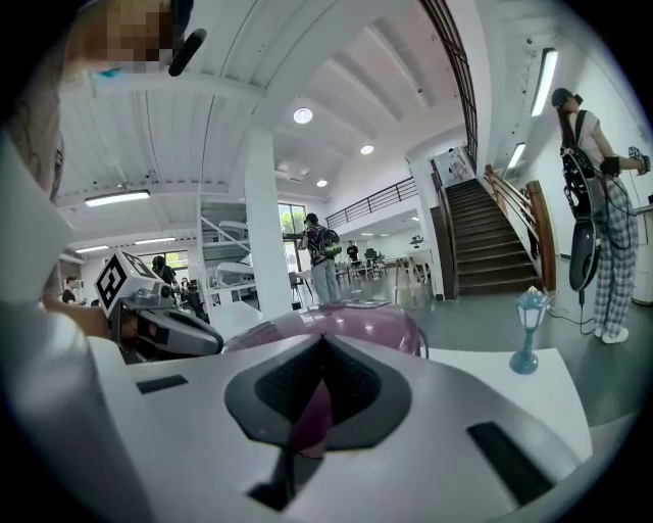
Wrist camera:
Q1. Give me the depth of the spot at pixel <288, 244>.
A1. ~778.3 centimeters

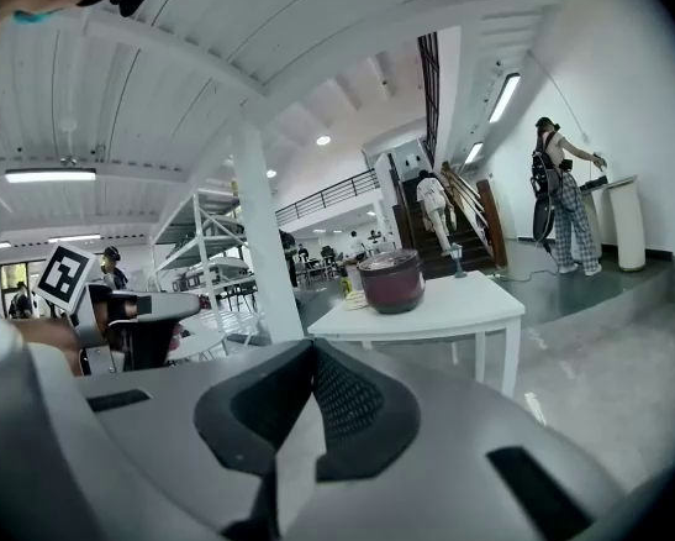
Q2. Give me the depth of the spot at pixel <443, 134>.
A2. ~298.8 centimeters

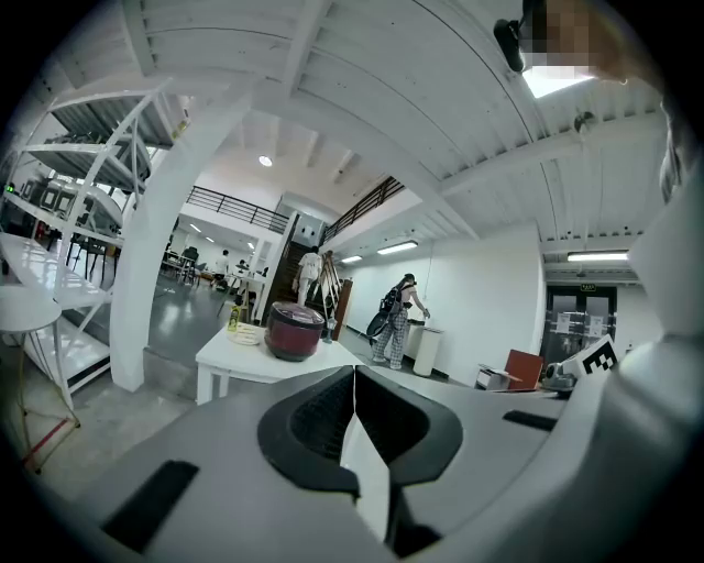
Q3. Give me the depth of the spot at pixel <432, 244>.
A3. ~335.9 centimeters

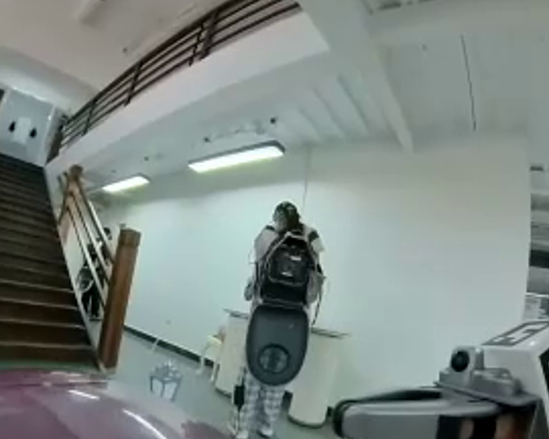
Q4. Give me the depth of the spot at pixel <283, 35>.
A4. ~217.0 centimeters

